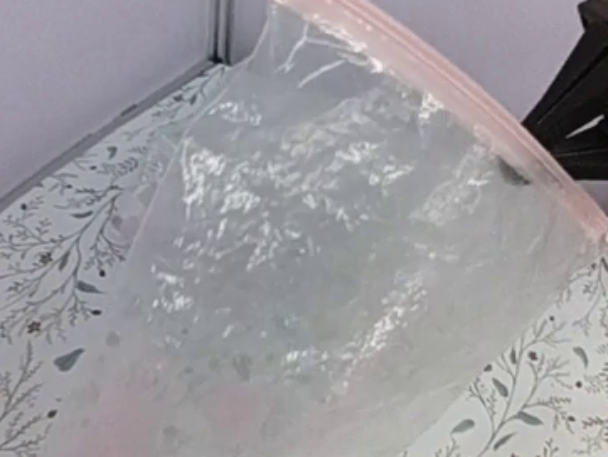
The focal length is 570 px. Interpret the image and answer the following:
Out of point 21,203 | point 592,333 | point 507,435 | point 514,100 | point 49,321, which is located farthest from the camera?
point 514,100

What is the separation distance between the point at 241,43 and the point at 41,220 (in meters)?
0.487

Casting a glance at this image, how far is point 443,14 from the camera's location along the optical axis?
0.739 m

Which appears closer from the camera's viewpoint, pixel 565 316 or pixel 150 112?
pixel 565 316

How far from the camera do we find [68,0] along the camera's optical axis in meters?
0.610

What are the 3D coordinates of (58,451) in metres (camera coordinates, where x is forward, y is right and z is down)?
(0.422, -0.204, 0.184)

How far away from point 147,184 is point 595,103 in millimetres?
552

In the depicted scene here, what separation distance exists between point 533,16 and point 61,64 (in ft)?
1.989

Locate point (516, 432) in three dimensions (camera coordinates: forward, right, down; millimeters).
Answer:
(477, 192, 187)

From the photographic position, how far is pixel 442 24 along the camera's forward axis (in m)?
0.748

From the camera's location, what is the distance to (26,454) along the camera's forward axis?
415 millimetres

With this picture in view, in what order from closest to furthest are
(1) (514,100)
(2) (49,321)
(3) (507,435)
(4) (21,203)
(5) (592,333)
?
1. (3) (507,435)
2. (2) (49,321)
3. (5) (592,333)
4. (4) (21,203)
5. (1) (514,100)

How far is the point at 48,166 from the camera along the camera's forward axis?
0.677 m

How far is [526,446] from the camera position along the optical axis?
0.466 meters

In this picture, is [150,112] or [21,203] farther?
[150,112]

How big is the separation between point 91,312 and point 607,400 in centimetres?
51.7

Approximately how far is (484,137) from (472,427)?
1.143ft

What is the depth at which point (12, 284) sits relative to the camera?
0.539m

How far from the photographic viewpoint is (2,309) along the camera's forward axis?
1.690 ft

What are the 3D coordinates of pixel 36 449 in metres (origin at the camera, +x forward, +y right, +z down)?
(0.419, -0.223, 0.183)

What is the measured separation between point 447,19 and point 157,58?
1.394ft

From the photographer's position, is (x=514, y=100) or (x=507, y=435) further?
(x=514, y=100)

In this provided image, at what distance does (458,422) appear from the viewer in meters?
0.481
